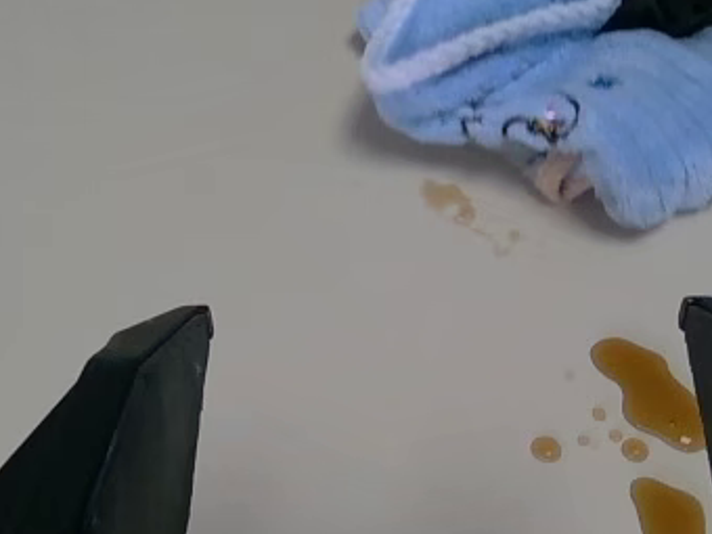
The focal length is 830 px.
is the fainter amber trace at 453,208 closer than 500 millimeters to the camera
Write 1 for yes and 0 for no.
1
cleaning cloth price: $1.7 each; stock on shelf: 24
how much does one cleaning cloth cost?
one cleaning cloth costs $1.7.
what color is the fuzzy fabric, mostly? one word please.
blue
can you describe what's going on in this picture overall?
a fluffy cloth lies at the top right of a pale, smooth surface, with amber-brown liquid spilled in puddles and drops at the lower right and a fainter smear near the cloth. dark gripper fingers poke in from the left and right edges.
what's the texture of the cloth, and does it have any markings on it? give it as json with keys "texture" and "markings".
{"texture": "fluffy, plush", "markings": "dark curvy stitched-looking lines and a small dark blue mark"}
